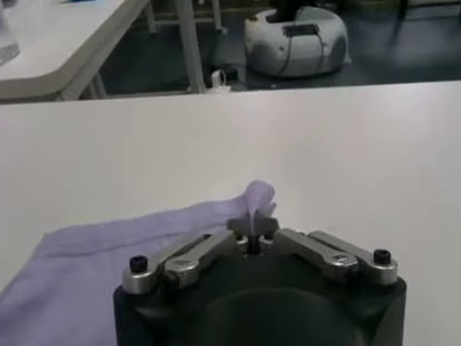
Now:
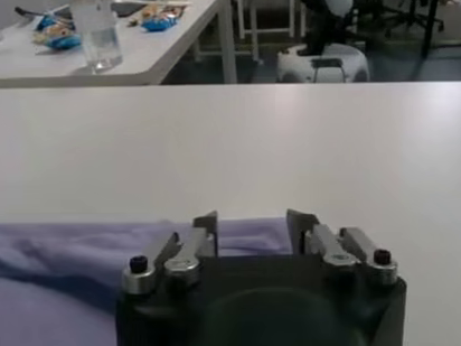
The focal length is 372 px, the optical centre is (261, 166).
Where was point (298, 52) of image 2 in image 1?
[267, 18]
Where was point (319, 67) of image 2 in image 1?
[293, 36]
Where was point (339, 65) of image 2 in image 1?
[315, 32]
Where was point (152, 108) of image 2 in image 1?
[54, 155]
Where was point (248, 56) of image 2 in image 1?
[210, 24]
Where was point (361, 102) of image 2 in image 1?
[437, 127]
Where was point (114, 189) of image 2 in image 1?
out of view
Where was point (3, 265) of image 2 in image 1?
out of view
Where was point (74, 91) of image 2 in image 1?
out of view
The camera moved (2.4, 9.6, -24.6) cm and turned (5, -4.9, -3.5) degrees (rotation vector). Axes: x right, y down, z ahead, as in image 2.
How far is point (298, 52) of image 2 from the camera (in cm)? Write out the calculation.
Same point in image 1: (267, 18)
Lens distortion: small
Corrected for the turn = (267, 18) rotated by (-5, 4.9, 3.5) degrees = (306, 55)
Disparity in x = 306 - 298 = 8 px, too small to triangulate
Depth by eye ≈ 237.1 cm
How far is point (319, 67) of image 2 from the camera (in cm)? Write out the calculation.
Same point in image 1: (293, 36)
Lens distortion: small
Corrected for the turn = (293, 36) rotated by (-5, 4.9, 3.5) degrees = (331, 73)
Disparity in x = 331 - 319 = 12 px
Pixels from centre = 331 - 261 = 70 px
Depth = (focal length × move right - pixels from centre × move ahead) / disparity = (372 × 2.4 - 70 × (-24.6)) / 12 = (892.8 - (-1722)) / 12 = 2614.8 / 12 = 217.9 cm
